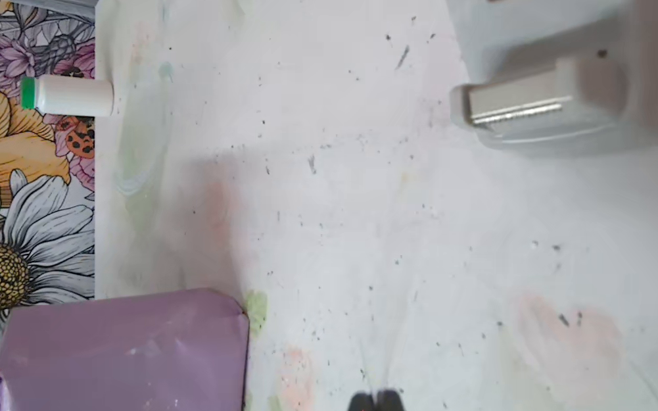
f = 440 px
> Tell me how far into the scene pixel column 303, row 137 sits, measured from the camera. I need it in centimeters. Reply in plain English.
The range from the camera to pixel column 303, row 137 is 26.0 cm.
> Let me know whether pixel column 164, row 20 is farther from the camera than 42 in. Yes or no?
no
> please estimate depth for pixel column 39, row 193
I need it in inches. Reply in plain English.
Pixel column 39, row 193 appears at a camera distance of 32.1 in.
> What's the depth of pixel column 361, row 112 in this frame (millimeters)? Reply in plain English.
The range from the camera to pixel column 361, row 112 is 216 mm.
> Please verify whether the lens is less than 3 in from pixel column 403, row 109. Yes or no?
no
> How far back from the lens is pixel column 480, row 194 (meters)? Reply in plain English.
The depth of pixel column 480, row 194 is 0.162 m.
